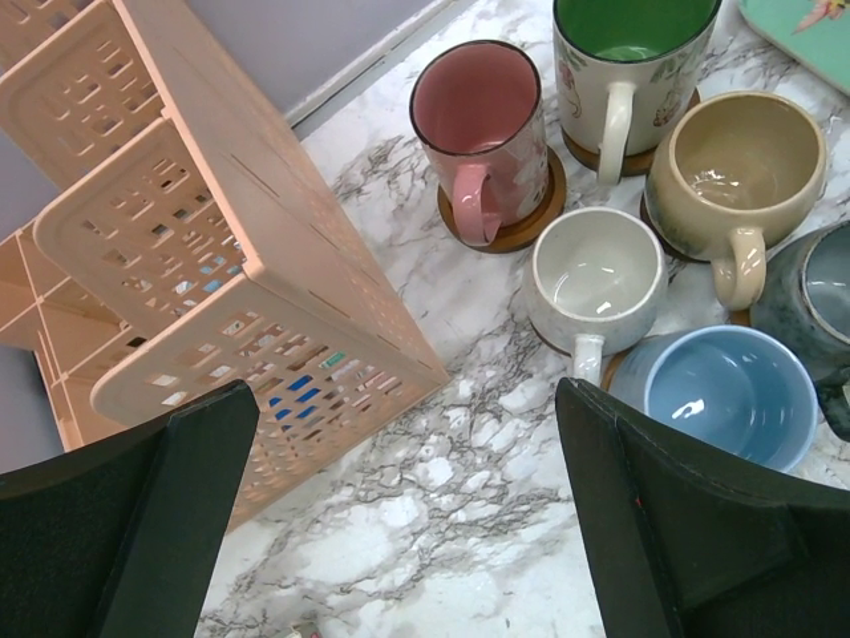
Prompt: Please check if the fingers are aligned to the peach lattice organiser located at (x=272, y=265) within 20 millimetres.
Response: No

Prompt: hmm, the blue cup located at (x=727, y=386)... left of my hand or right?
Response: right

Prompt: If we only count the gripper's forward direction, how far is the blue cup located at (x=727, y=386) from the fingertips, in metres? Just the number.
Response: 0.115

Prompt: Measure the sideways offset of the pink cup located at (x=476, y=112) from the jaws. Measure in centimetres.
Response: right by 4.3

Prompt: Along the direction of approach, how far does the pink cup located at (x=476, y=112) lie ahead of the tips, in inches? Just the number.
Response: 10.9

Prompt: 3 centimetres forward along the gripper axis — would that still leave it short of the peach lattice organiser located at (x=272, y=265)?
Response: Yes

